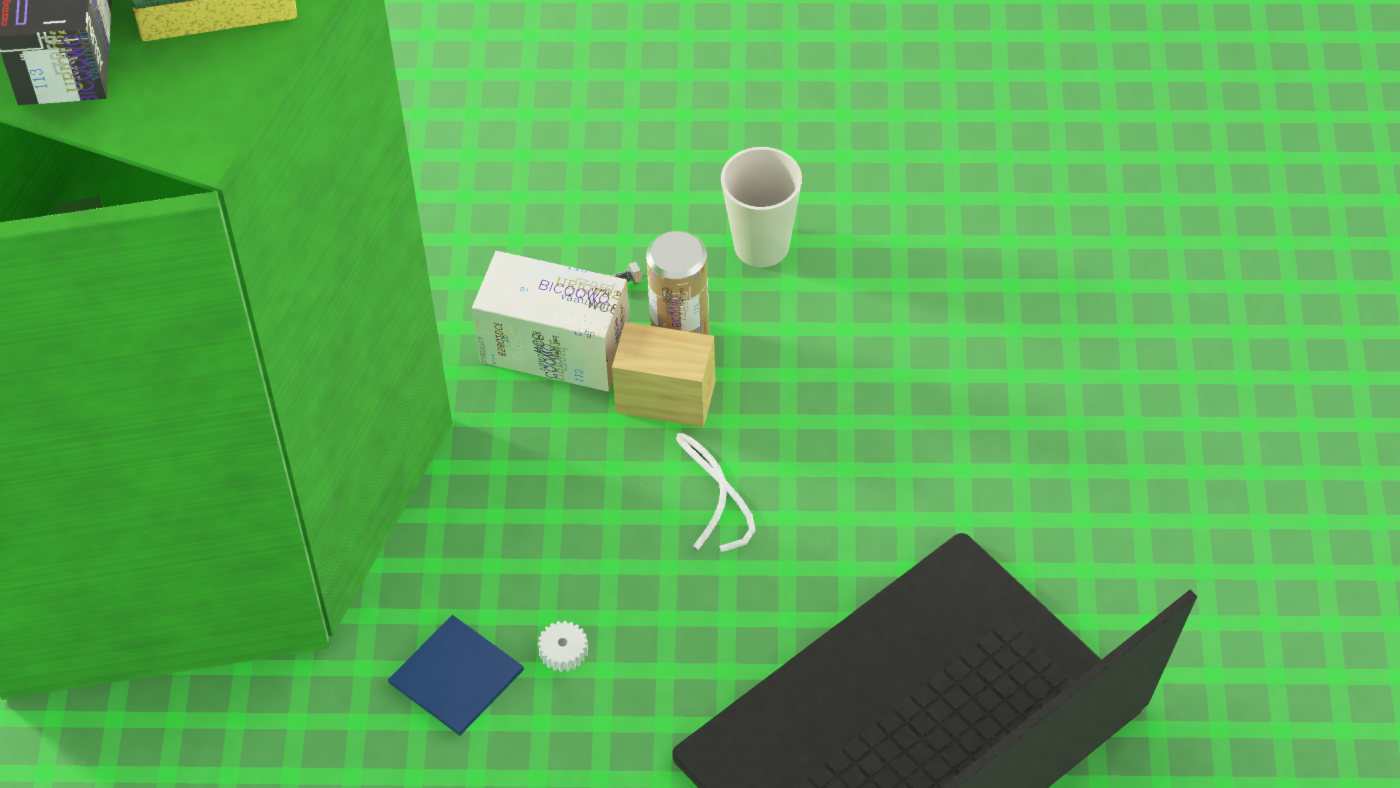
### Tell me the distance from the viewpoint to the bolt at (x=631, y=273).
~2.67 meters

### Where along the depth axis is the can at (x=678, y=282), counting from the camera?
~2.52 meters

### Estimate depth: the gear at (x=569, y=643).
~2.44 meters

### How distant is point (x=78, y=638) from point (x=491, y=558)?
~0.36 meters

